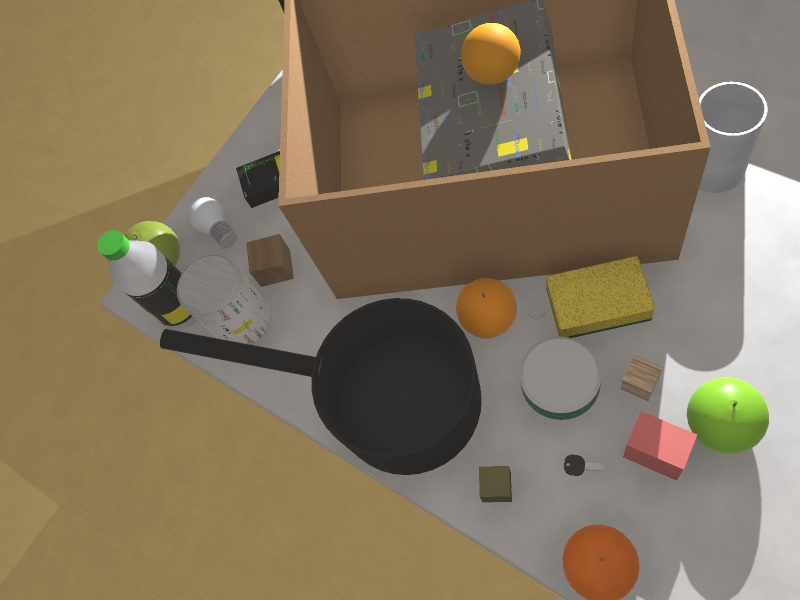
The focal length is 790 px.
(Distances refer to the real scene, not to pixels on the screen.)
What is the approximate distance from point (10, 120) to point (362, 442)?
5.463 ft

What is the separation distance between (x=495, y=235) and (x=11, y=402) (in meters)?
1.326

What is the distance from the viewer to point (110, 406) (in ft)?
5.466

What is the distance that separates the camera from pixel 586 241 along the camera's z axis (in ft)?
2.788

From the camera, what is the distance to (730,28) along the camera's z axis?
101.3cm

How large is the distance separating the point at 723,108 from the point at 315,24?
1.579ft

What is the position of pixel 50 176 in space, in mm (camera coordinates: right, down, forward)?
(-868, -307, 1961)

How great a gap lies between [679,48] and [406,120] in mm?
391

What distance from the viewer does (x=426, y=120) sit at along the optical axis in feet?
2.867

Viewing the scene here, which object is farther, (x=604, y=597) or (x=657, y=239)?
(x=657, y=239)

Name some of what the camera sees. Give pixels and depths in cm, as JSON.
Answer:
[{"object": "block", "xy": [659, 445], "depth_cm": 76.7}, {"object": "cube", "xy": [641, 377], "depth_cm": 81.9}]

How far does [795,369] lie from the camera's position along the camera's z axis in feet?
2.702

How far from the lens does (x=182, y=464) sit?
158.2cm

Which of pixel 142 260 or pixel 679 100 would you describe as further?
pixel 142 260

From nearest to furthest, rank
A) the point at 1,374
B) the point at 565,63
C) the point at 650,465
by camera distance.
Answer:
the point at 650,465 < the point at 565,63 < the point at 1,374

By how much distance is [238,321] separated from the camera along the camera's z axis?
0.896 metres

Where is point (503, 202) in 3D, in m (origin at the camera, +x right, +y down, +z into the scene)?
(0.101, -0.095, 0.771)

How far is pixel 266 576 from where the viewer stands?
4.791 ft
